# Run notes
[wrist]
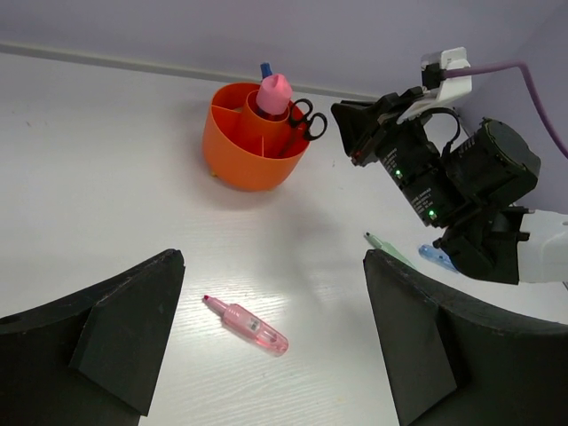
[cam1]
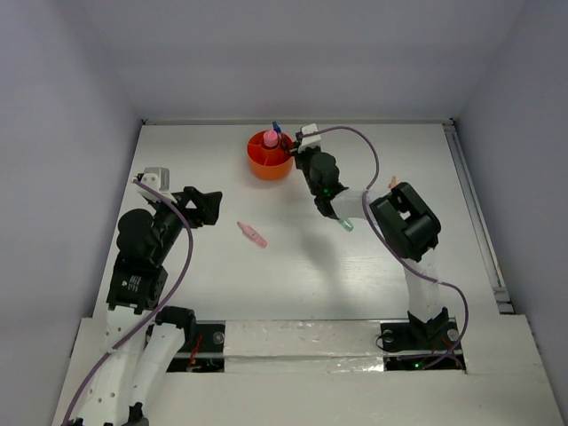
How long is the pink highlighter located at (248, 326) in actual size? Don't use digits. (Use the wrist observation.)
twelve centimetres

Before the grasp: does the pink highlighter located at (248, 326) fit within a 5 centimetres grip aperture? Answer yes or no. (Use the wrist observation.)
yes

